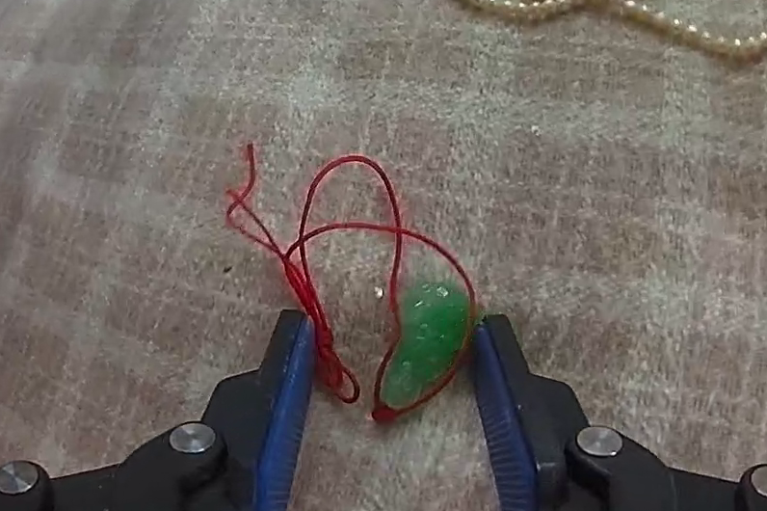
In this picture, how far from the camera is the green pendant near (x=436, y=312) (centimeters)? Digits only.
12.2
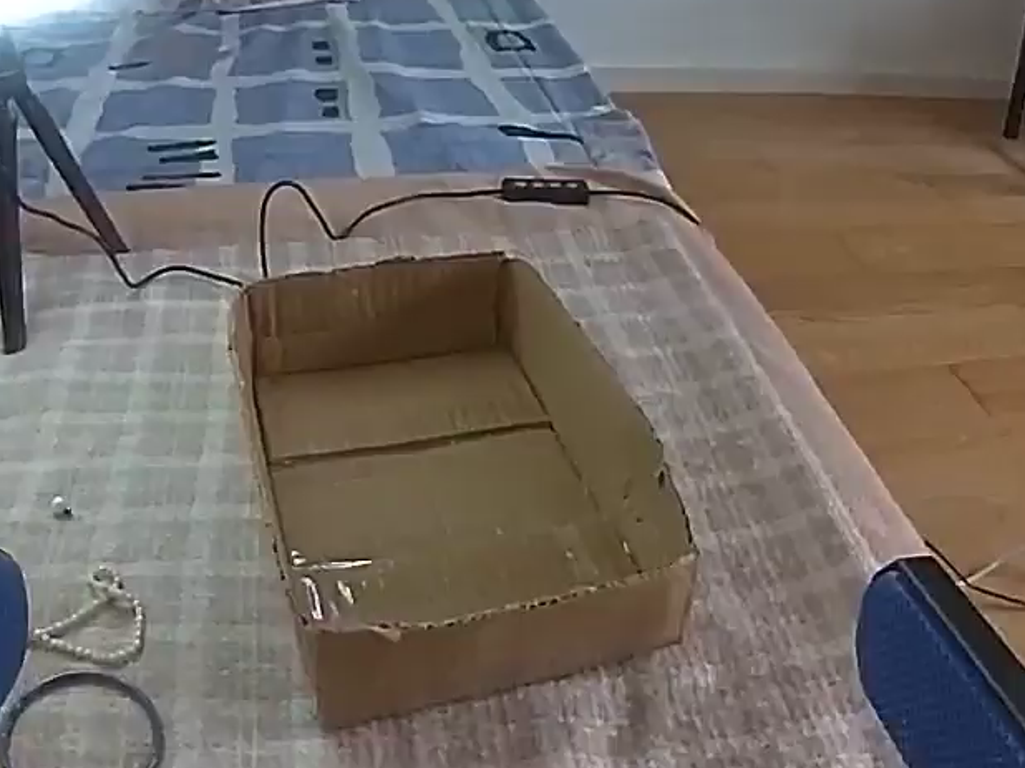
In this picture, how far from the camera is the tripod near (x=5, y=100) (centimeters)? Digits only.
61.2
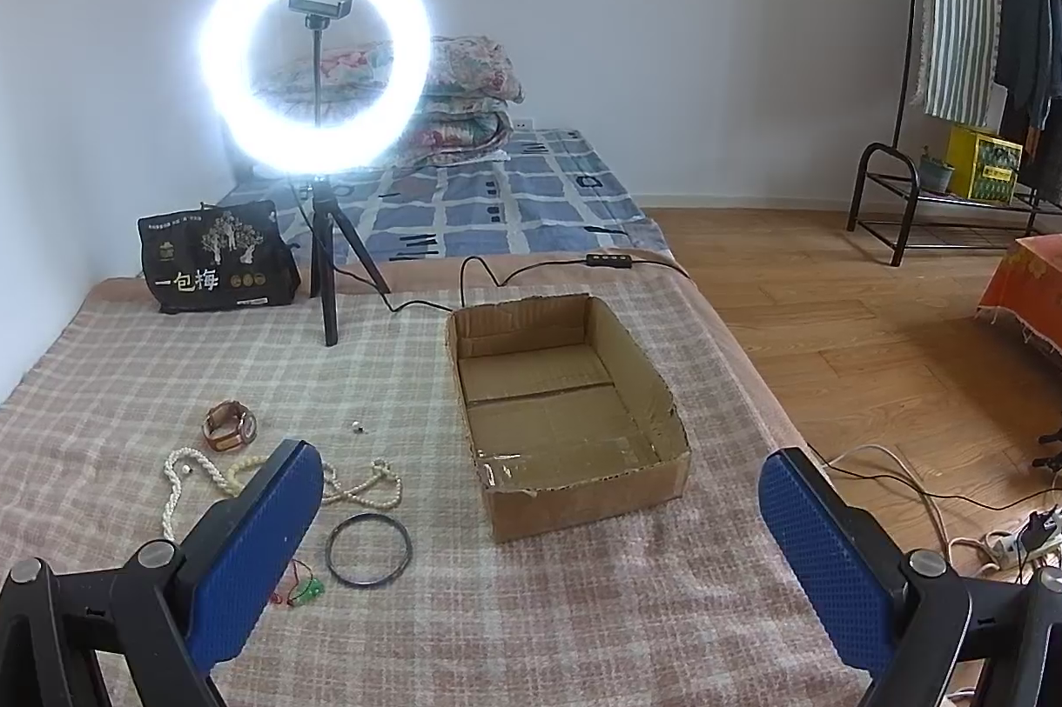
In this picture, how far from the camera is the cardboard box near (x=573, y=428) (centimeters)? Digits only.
49.0
